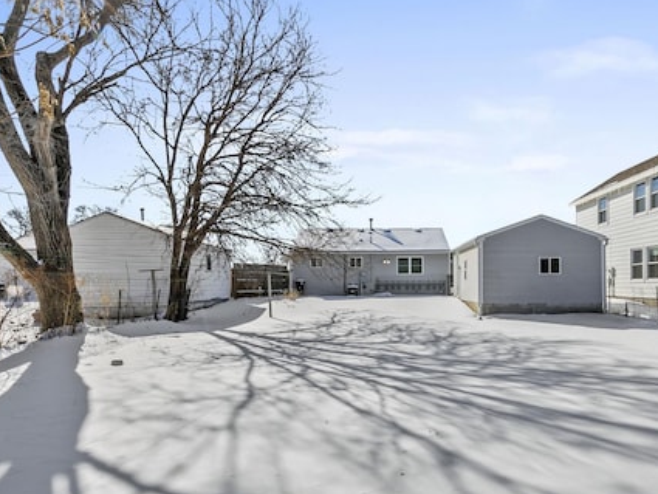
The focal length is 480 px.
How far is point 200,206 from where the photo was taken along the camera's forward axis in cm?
1505

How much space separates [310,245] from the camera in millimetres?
15709

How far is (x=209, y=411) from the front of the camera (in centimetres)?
511

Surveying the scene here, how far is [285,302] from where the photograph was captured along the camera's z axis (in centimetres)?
2044

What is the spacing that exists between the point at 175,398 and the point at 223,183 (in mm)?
10038

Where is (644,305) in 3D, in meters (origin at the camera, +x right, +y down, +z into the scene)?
(11.56, 2.14, 16.46)

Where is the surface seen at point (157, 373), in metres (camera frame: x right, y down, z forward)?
(-2.46, 1.85, 7.22)

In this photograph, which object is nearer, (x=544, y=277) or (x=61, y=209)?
(x=61, y=209)

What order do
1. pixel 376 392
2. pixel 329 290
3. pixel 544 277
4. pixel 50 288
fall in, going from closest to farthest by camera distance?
pixel 376 392 → pixel 50 288 → pixel 544 277 → pixel 329 290

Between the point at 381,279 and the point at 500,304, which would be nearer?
the point at 500,304

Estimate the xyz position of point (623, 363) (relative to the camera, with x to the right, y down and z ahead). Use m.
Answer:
(4.65, 1.83, 7.09)

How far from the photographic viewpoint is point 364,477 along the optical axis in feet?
10.6

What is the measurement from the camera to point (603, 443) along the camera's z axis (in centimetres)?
366

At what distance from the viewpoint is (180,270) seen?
50.5ft

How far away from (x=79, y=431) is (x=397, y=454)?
9.74 ft

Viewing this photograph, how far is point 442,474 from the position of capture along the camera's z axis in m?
3.23

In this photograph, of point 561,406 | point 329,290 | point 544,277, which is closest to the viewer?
point 561,406

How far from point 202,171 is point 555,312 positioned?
12084mm

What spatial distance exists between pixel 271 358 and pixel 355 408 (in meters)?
3.72

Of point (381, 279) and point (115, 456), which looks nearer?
point (115, 456)

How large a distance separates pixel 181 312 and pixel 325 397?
10862 millimetres

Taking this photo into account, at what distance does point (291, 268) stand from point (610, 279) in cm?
1619

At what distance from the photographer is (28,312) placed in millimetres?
14887
